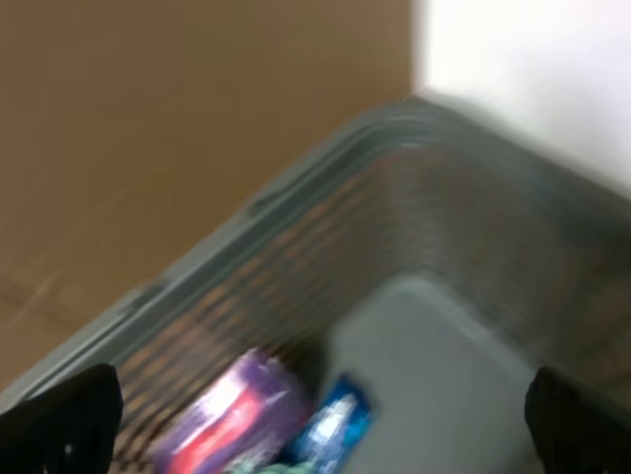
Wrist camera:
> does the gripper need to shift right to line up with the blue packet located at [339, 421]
yes
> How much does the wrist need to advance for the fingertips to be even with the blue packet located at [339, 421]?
approximately 250mm
